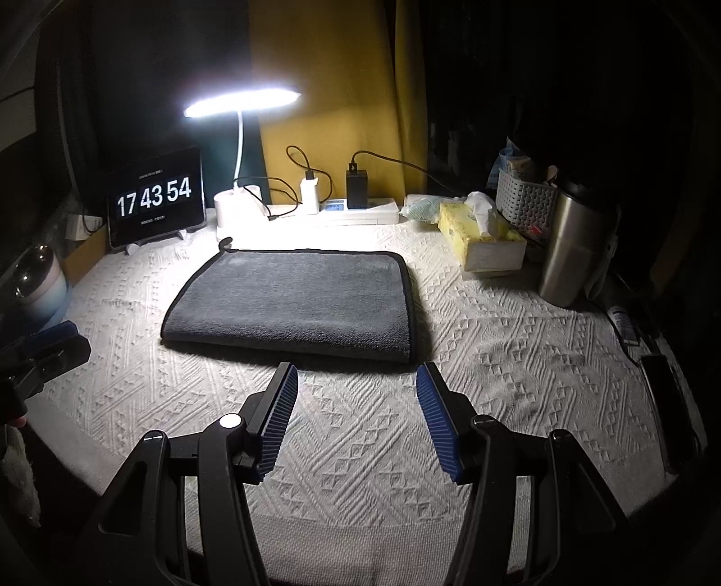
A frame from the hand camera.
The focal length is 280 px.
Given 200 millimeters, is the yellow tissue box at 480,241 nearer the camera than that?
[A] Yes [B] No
[B]
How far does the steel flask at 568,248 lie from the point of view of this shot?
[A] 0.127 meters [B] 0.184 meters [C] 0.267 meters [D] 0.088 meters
[C]
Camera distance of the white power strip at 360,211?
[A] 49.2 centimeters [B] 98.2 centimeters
[A]
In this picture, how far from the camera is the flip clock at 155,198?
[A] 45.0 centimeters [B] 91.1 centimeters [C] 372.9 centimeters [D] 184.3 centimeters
[A]
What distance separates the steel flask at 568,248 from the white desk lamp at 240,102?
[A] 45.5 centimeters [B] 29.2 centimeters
[A]
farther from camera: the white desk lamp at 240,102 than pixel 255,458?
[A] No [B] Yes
[B]
